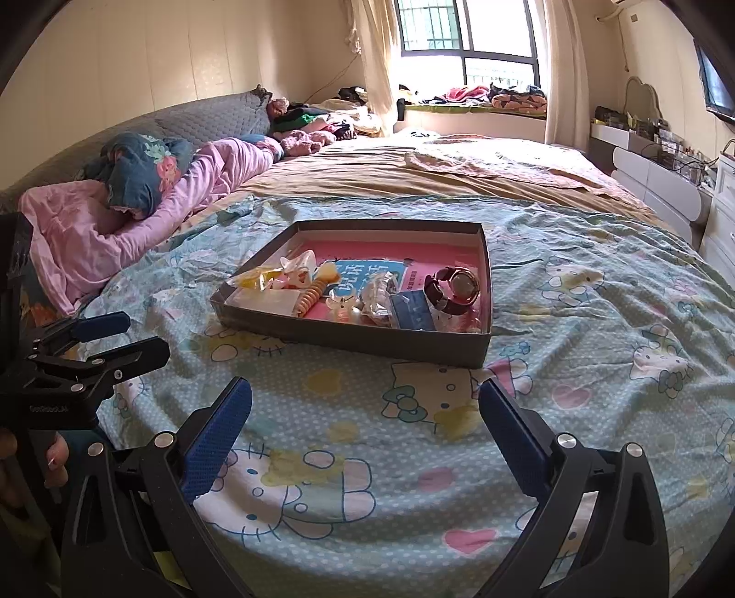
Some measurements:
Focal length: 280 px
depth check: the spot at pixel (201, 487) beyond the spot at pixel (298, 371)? No
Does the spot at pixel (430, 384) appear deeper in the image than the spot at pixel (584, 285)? No
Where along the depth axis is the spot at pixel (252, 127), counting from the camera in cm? 169.4
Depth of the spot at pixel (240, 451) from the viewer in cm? 18.1
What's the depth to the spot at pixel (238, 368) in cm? 25.6
